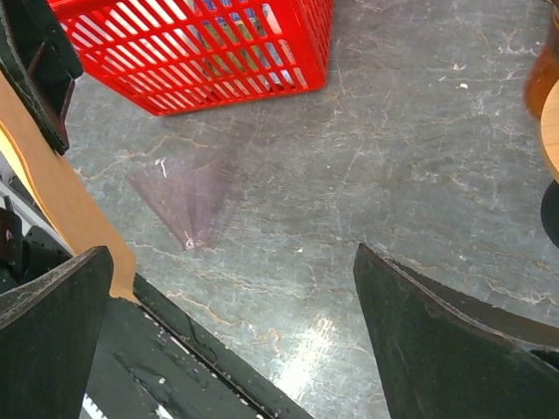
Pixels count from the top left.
How far is the spot at pixel (273, 280) from the spot at pixel (262, 176), in mm? 124 millimeters
Quick one: the spot at pixel (466, 266) nearer the lens than the spot at pixel (419, 118)? Answer yes or no. yes
What's the depth to the spot at pixel (75, 129), in mm? 678 millimeters
What is the depth value of the spot at pixel (262, 176), in mm? 501 millimeters
From where this photo was taken, how far away is the spot at pixel (273, 280), in mm? 448 millimeters
How far is the spot at pixel (272, 337) from me, looking through this camera, in mm? 426 millimeters
dist the spot at pixel (286, 56) to the spot at pixel (466, 266), in mm? 269 millimeters
distance camera the spot at pixel (286, 56)
Use mm. 453 millimeters
